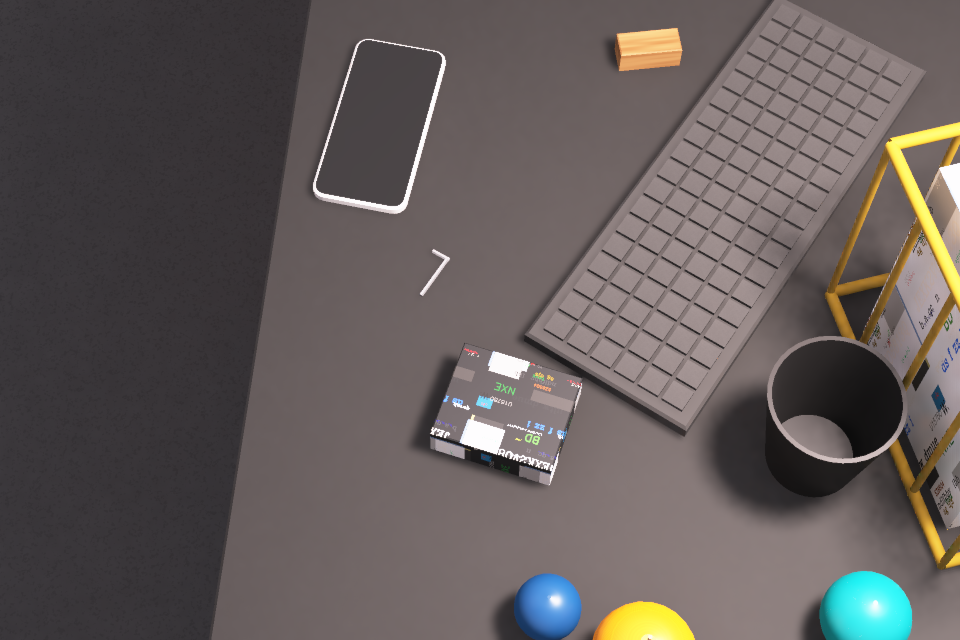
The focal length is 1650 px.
true length of the block at (x=648, y=49): 0.049 m.
3D dist the hex key at (x=437, y=271) to the ball at (x=865, y=609): 0.379 m.
the block at (x=648, y=49) width, estimated: 0.027 m.
the block at (x=648, y=49) z distance from camera: 1.243 m.
